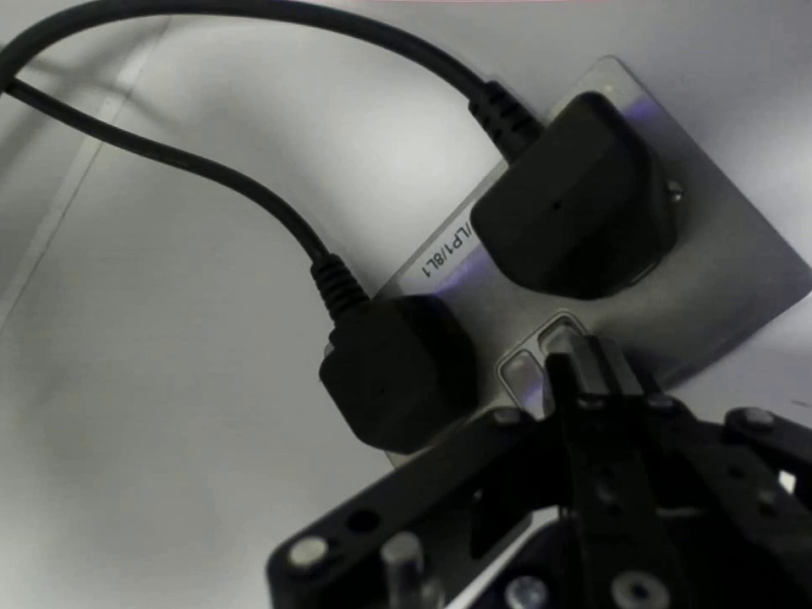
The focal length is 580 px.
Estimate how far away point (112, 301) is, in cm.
29.0
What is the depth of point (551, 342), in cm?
18.0
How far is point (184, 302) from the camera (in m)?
0.263
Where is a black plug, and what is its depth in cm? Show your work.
Location: (573, 214)
Edge pixels: (510, 279), (650, 149)
Size in pixels = sqrt((650 - 510)^2 + (279 - 149)^2) = 191 px
Actual size ≈ 4.8 cm
Distance = focal length * actual size / size in pixels = 580 * 4.8 / 191 = 14.6 cm
